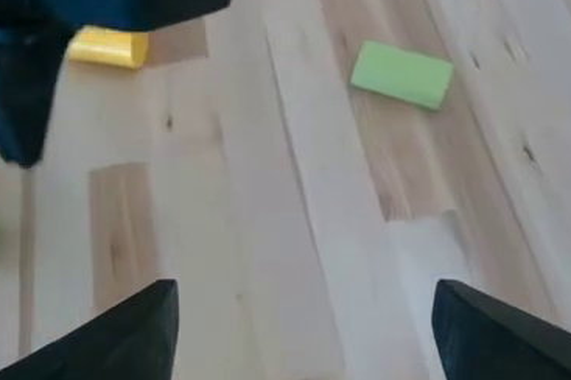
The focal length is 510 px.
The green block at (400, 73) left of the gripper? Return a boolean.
false
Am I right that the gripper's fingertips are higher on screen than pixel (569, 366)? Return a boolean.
True.
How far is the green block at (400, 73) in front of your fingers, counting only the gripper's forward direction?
The green block at (400, 73): 24.7 centimeters.
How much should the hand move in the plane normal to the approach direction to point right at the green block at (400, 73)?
Move 7.9 centimeters right and 2.8 centimeters up.
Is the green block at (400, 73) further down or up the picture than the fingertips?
The green block at (400, 73) is further up in the picture.
